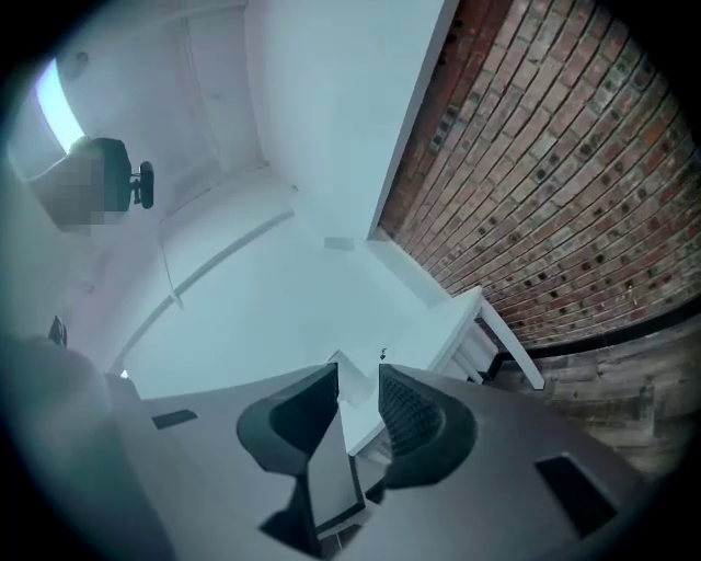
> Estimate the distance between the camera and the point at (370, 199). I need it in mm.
891 millimeters
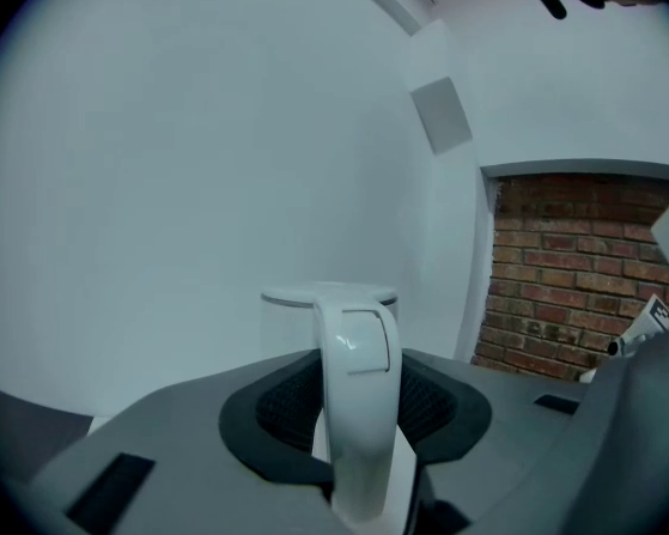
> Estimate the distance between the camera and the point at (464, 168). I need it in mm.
433 millimeters
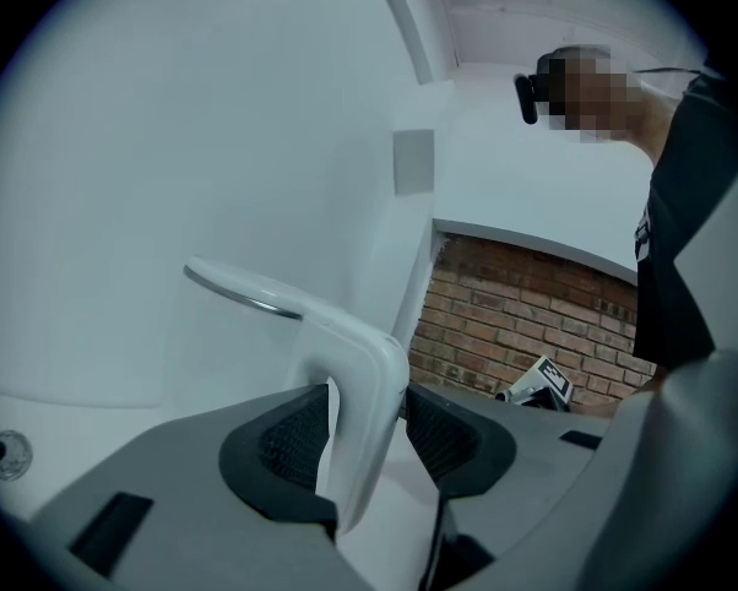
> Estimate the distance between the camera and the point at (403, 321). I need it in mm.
610 millimeters
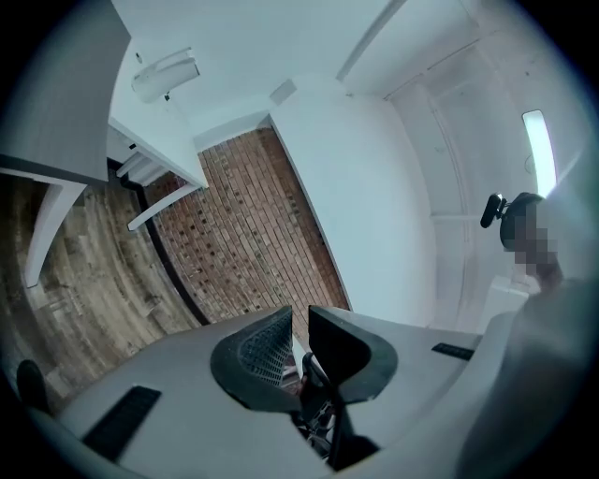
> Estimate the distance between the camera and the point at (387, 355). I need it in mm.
44 millimeters
